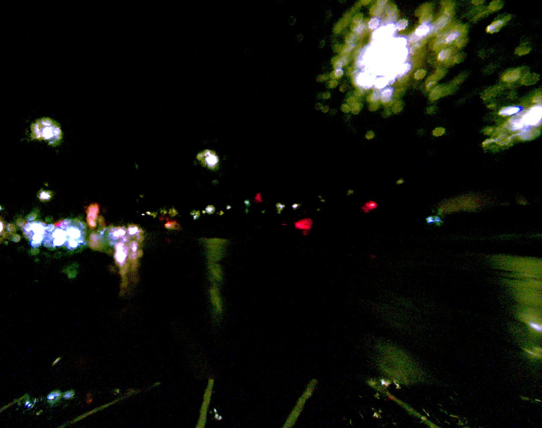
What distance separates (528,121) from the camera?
228 ft

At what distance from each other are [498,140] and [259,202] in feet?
236

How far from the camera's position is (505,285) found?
7.91 meters

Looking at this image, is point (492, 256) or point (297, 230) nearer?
point (492, 256)

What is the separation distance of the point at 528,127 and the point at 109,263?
79176 mm

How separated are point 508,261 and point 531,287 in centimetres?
370

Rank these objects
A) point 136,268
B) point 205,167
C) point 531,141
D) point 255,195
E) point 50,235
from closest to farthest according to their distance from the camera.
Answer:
point 136,268 → point 255,195 → point 50,235 → point 205,167 → point 531,141

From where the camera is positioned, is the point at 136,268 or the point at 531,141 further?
the point at 531,141

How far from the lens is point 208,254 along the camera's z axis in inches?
562

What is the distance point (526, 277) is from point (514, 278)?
0.35m

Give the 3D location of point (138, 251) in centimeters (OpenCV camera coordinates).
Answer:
(-746, 205, 1594)

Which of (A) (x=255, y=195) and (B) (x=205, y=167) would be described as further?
(B) (x=205, y=167)

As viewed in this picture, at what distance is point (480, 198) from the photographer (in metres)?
82.6

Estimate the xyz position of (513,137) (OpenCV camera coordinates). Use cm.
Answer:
(4447, -1443, 6910)

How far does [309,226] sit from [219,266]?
1641 cm

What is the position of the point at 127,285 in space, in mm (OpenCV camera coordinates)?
(-3967, 1940, 7722)

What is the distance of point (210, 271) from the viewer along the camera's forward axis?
9.77 meters

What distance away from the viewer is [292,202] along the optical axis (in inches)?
963

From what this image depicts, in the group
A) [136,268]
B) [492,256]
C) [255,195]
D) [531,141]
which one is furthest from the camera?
[531,141]

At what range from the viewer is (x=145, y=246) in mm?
18040

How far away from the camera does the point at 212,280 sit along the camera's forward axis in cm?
811

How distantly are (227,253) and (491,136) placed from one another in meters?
76.0

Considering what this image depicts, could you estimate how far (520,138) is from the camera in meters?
67.5
